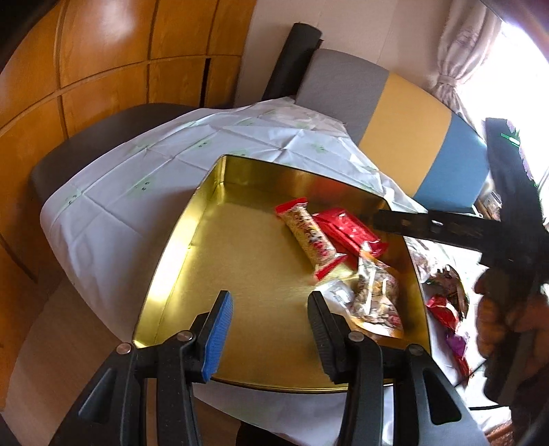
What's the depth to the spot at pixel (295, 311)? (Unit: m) 0.212 m
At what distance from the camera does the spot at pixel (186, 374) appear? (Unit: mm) 61 mm
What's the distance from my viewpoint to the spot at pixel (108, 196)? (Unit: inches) 10.2 in
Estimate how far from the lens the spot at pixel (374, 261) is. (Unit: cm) 24.0 cm
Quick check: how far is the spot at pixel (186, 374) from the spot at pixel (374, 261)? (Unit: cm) 24.2 cm
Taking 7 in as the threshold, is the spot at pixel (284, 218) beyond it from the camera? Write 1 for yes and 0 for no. 1
